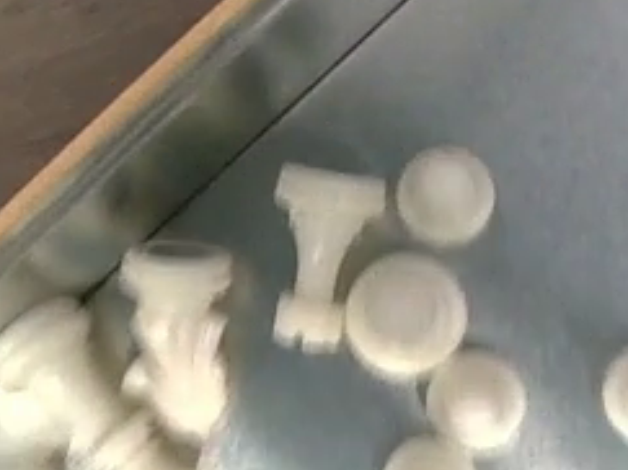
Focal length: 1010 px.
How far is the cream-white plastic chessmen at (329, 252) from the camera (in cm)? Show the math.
Real size ≈ 2.9 cm
Edges: (327, 350), (331, 174)
Size in pixels = √((331 − 327)² + (350 − 174)²) = 176 px
Depth = focal length × real size ÷ size in pixels = 1010 × 2.9 ÷ 176 = 16.6 cm
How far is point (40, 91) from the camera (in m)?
0.19
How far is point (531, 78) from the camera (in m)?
0.17
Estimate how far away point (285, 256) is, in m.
0.17
